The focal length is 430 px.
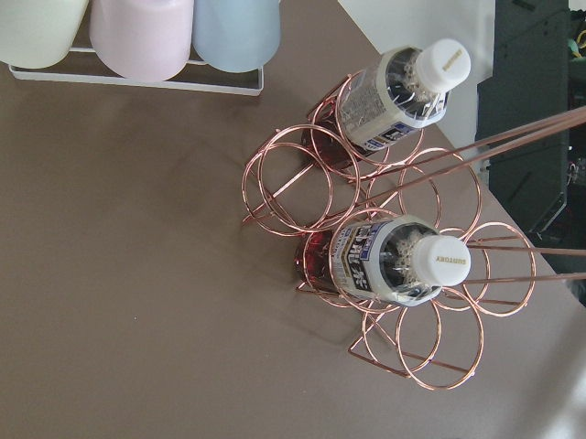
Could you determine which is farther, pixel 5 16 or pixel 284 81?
pixel 284 81

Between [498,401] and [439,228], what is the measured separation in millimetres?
222

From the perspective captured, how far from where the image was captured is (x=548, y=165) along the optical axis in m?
0.529

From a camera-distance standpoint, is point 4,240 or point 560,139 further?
point 560,139

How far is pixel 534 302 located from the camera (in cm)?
54.6

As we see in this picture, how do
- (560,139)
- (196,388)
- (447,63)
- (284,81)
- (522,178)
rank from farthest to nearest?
(522,178)
(560,139)
(284,81)
(196,388)
(447,63)

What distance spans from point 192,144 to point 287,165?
101 mm

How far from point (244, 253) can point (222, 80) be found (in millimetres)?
180

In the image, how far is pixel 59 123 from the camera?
0.389m

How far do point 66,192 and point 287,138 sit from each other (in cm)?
22.2

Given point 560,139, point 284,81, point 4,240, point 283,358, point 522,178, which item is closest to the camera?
point 4,240

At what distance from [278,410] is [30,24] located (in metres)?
0.387

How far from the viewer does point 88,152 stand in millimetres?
394

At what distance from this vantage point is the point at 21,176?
1.230ft

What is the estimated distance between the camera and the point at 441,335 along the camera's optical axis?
0.499 meters

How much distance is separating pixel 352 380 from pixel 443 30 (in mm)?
546

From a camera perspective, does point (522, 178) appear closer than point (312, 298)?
No

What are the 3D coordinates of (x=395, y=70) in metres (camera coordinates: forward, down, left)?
(0.292, -0.104, -0.070)

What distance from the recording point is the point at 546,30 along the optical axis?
56.5cm

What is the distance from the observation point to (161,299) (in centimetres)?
40.3

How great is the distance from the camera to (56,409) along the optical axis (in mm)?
366

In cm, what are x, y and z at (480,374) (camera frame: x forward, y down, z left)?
(51.1, 18.3, -22.4)

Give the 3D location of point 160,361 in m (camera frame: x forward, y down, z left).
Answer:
(0.397, 0.131, 0.124)
